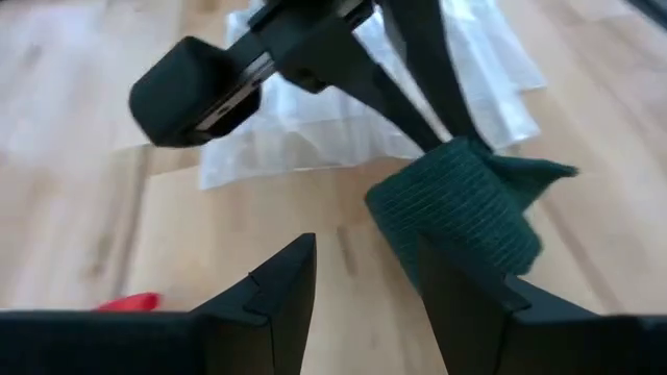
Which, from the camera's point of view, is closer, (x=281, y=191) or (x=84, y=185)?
(x=281, y=191)

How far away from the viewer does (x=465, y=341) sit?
74mm

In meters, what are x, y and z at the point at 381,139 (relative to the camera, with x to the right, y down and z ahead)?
(0.030, -0.033, 0.219)

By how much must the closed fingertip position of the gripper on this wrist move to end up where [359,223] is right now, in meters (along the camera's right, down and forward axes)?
(0.003, -0.001, 0.078)

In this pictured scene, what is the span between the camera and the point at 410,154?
0.208 meters

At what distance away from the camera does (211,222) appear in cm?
19.9

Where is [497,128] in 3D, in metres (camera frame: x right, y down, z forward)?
(0.101, -0.039, 0.210)

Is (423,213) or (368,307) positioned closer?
(423,213)

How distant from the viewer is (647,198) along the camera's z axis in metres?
0.173

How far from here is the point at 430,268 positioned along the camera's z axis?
90 mm

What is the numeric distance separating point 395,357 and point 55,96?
349 millimetres

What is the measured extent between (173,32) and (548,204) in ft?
1.157

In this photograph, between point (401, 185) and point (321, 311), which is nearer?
point (401, 185)

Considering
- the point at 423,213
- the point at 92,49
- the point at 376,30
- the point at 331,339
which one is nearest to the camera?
the point at 423,213

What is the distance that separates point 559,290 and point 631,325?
139 mm

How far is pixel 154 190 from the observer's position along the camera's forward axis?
21.9cm

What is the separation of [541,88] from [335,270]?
0.183m

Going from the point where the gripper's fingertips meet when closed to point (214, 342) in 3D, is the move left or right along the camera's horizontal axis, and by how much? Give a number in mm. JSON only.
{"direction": "left", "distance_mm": 24}

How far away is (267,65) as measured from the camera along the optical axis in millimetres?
136

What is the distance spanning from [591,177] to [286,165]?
17.6cm

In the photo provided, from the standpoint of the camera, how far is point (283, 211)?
19.7 centimetres

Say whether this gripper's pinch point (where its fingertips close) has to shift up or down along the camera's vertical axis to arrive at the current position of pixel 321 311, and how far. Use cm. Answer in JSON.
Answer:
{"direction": "down", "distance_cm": 3.9}

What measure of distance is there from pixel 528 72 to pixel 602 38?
2.66 inches

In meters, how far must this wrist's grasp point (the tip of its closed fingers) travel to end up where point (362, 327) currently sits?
0.064

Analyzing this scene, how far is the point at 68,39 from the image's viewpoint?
35.1 centimetres

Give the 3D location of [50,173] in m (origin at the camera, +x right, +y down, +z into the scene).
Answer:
(-0.206, -0.012, 0.241)

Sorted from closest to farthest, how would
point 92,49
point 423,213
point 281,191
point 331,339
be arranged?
point 423,213, point 331,339, point 281,191, point 92,49
